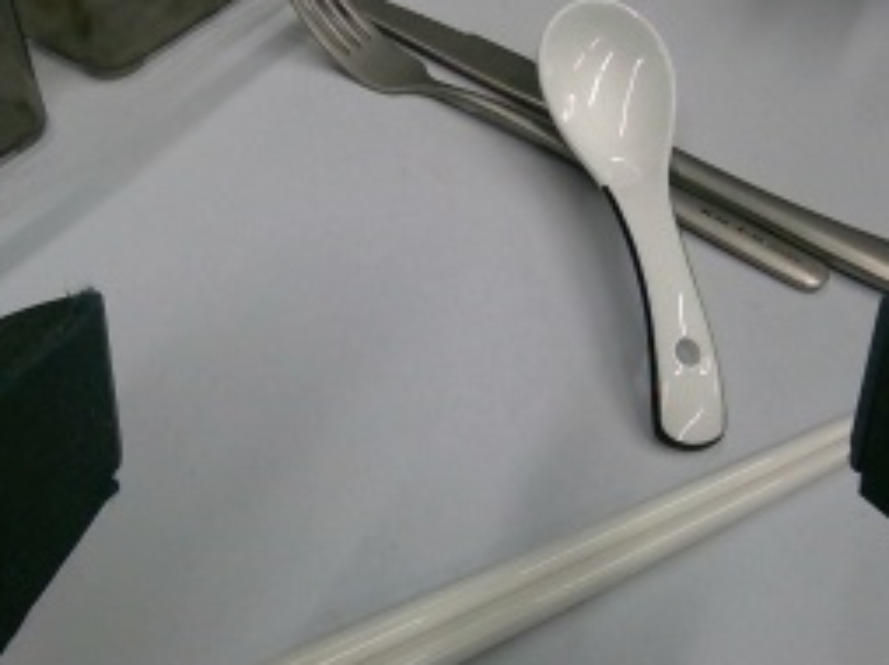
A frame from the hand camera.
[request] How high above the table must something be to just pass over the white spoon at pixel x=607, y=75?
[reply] Its top is 3.1 cm up.
